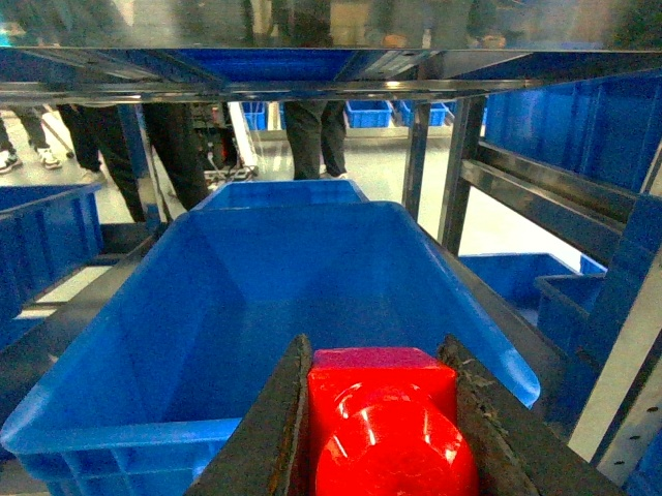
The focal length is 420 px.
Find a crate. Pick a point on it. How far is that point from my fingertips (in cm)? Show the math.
Where the fingertips would meet: pixel (373, 352), depth ≈ 10.1 cm
Crate: pixel (134, 412), depth ≈ 37.9 cm
Forward = object depth - fingertip depth = 37.9 - 10.1 = 27.8 cm
Right of the fingertips ≈ -19.2 cm
Down from the fingertips ≈ 11.8 cm
Total distance = √(forward² + right² + down²) = √(27.8² + (-19.2)² + 11.8²) = 35.8 cm
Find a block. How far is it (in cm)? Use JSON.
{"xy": [383, 424], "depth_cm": 6.9}
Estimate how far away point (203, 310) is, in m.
0.64
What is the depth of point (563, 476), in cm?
6.1
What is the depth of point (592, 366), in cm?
38.8
